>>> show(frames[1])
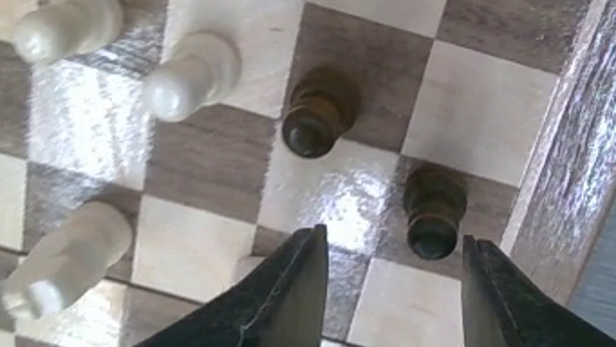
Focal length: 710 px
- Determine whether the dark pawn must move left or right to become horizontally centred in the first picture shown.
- Left.
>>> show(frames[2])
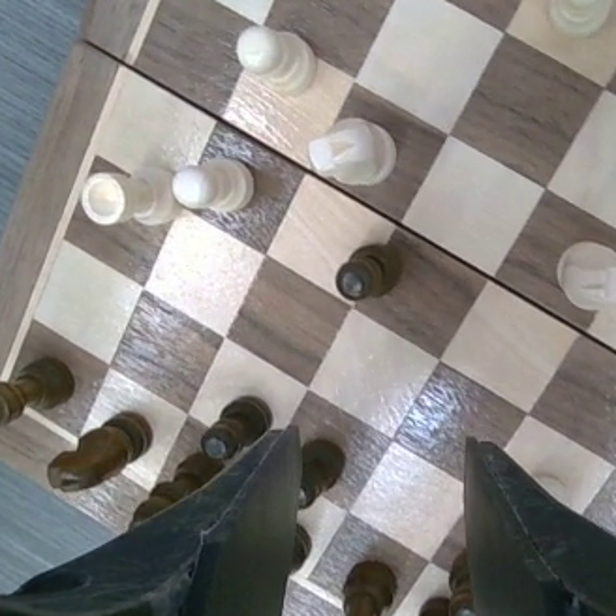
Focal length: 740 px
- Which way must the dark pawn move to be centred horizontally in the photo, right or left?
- Right.
